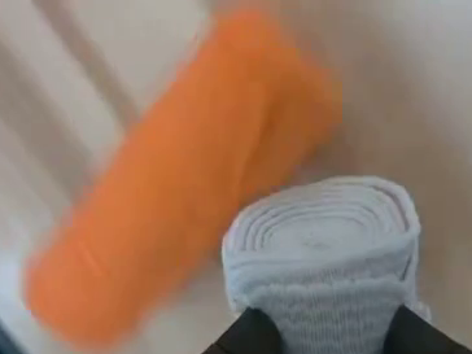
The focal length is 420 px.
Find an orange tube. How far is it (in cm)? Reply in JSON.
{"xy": [177, 193], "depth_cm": 10.6}
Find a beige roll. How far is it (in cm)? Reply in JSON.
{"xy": [320, 259], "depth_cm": 8.5}
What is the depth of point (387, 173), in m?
0.129
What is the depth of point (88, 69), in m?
0.136
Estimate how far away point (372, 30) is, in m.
0.119
